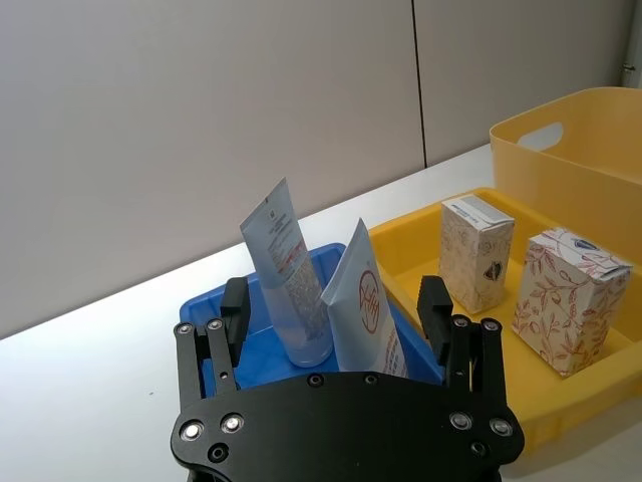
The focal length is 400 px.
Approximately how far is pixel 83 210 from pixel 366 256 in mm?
397

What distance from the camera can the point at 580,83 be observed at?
0.76 m

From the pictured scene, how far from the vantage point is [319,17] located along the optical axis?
492 mm

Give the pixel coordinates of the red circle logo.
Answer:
(363,312)

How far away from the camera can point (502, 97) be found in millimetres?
696

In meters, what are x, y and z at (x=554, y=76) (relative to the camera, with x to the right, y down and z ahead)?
(0.433, -0.305, 0.723)

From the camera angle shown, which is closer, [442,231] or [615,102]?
[442,231]

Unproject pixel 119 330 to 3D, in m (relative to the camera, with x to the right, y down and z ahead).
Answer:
(-0.247, 0.110, 0.485)

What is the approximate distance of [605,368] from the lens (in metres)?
0.24

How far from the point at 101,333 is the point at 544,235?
49.6cm

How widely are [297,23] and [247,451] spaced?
502mm

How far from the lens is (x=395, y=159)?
66.3cm

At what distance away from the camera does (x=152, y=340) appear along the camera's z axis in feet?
1.51

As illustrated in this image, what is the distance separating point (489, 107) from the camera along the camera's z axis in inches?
27.38

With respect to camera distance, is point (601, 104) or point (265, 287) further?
point (601, 104)

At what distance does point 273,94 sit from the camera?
20.23 inches

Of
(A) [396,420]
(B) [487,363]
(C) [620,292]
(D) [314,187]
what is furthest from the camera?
(D) [314,187]

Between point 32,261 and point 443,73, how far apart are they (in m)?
0.63
